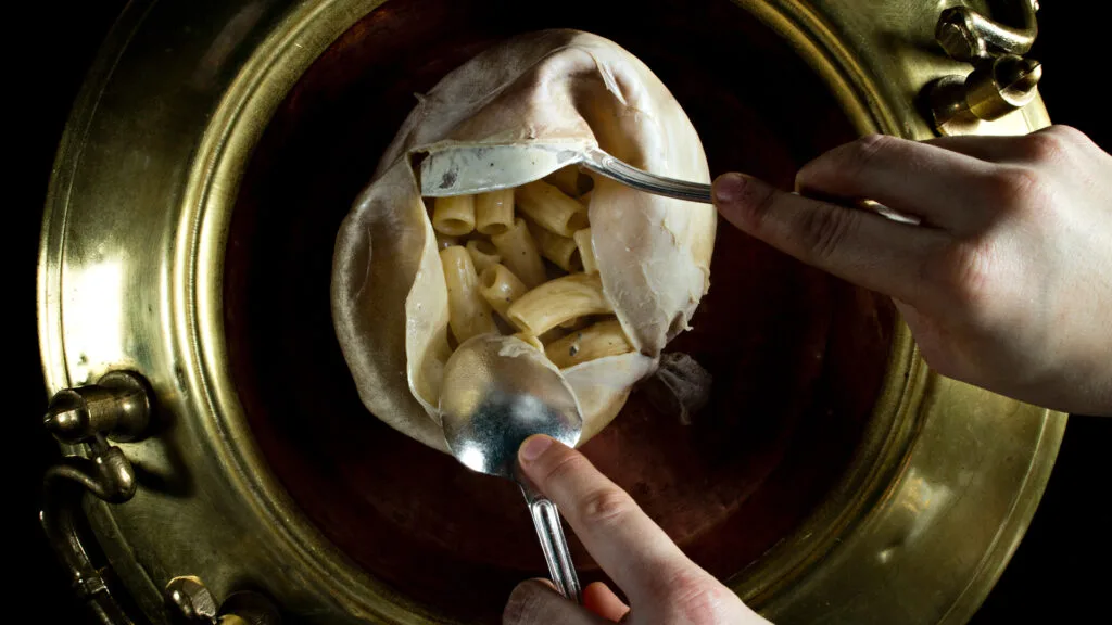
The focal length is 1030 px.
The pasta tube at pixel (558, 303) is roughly 0.017 metres across.
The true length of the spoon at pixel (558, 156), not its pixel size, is 0.191 metres.
